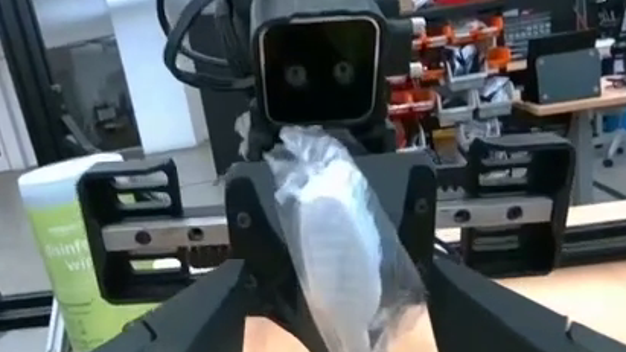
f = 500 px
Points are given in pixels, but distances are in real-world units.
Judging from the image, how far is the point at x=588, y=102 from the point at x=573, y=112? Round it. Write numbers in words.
Eight centimetres.
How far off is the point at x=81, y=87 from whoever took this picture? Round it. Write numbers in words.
Five hundred twenty-two centimetres.
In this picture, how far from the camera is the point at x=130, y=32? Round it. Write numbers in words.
Five hundred eleven centimetres.
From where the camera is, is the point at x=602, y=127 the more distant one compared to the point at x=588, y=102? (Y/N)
Y.
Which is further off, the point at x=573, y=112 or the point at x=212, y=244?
The point at x=573, y=112.
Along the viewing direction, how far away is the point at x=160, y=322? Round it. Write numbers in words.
Seven centimetres.
